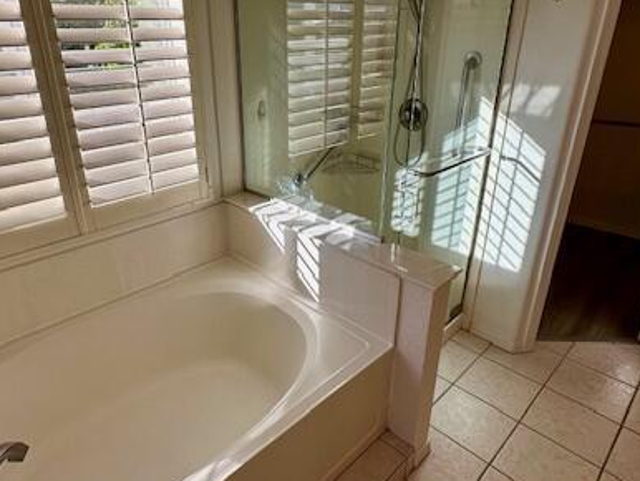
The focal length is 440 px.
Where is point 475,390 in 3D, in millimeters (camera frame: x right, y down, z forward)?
(659, 651, 2093)

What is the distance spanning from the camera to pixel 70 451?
1.54 meters

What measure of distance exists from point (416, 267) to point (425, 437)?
2.23 feet

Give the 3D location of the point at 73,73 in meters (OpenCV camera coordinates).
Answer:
(-0.84, -0.57, 1.34)

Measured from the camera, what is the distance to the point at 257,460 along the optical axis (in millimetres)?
1197

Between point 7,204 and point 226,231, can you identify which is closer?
point 7,204

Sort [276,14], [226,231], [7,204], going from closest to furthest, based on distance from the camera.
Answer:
1. [7,204]
2. [276,14]
3. [226,231]

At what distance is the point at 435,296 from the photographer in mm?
1427

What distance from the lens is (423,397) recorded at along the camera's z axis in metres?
1.62

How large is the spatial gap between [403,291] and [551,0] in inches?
48.8

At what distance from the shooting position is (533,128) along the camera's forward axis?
191cm

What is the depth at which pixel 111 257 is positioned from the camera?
1.69 meters

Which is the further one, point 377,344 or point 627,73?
point 627,73

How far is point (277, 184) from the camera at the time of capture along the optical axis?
2050 millimetres

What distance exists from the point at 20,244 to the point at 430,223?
1686 millimetres

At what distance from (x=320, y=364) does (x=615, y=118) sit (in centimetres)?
305

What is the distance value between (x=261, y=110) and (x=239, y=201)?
44 centimetres

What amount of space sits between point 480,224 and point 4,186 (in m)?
2.02

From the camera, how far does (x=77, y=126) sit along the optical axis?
1.40 metres

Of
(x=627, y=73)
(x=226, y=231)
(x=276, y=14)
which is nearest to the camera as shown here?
(x=276, y=14)

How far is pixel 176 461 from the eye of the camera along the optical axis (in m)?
1.56

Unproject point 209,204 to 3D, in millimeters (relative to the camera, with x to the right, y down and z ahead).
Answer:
(-529, -172, 1979)

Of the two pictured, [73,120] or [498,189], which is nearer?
[73,120]
